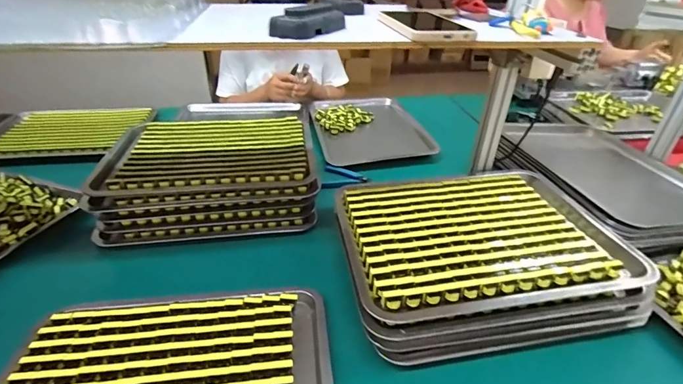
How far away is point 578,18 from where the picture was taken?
127.1 cm

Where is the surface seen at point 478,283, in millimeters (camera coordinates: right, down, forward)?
(168, 112, 450)

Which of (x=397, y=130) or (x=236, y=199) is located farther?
(x=397, y=130)

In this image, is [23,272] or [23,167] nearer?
[23,272]

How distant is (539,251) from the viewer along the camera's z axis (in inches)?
19.64

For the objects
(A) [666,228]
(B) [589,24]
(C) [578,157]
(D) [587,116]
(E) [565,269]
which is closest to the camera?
(E) [565,269]

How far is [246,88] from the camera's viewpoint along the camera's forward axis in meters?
1.271

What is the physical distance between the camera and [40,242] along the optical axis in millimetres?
626

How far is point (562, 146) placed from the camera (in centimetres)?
85.4

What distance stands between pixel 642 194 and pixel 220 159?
0.822 m

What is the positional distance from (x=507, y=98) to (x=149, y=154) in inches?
25.32

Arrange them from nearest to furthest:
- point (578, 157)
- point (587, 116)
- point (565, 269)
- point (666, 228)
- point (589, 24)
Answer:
point (565, 269), point (666, 228), point (578, 157), point (587, 116), point (589, 24)

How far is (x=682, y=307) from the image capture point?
49.4 cm

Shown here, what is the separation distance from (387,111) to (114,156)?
0.752 metres

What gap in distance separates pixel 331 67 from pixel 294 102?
0.248 metres

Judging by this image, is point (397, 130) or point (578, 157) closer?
point (578, 157)

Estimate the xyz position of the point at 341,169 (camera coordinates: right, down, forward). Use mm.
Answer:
(-1, -53, 865)

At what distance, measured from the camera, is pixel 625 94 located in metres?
1.165

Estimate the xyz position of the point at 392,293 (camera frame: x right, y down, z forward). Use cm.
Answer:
(6.0, 12.0, 43.7)

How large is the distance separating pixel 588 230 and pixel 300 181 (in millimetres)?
473

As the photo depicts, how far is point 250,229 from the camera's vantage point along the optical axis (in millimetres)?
669

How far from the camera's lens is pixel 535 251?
0.499 metres

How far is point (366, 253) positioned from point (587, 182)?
1.890 feet
